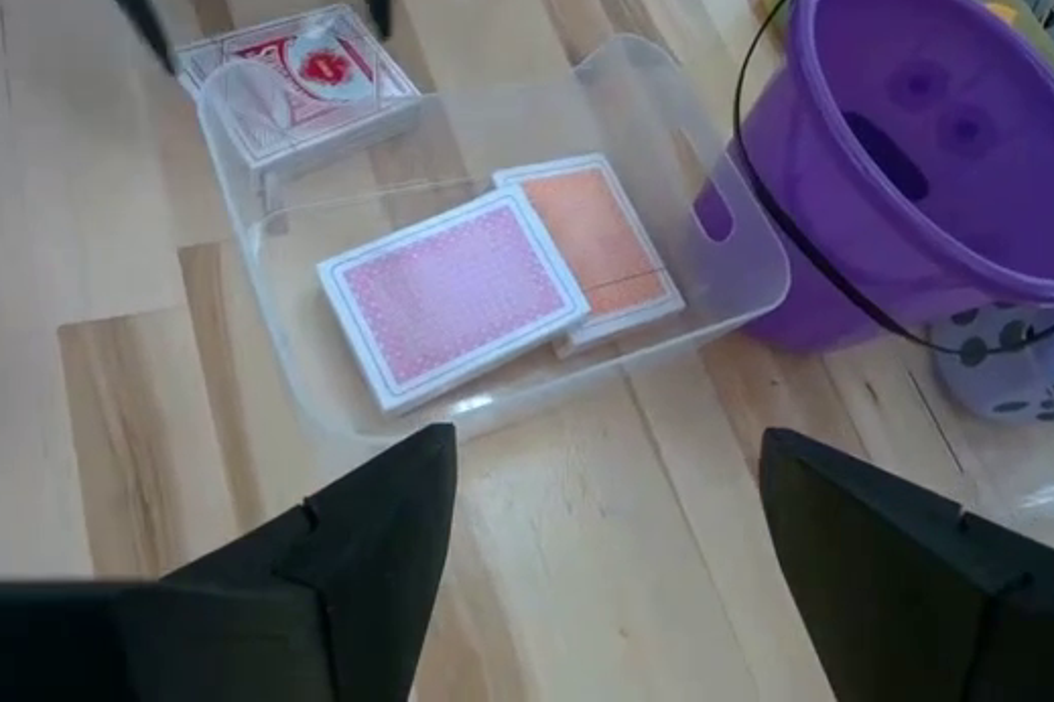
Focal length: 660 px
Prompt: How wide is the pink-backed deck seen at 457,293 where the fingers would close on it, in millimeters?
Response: My estimate is 93 mm.

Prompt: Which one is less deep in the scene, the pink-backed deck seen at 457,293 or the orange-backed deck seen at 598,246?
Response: The pink-backed deck, by the look of it.

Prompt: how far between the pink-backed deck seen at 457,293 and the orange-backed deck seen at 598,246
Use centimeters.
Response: 8.0 cm or so.

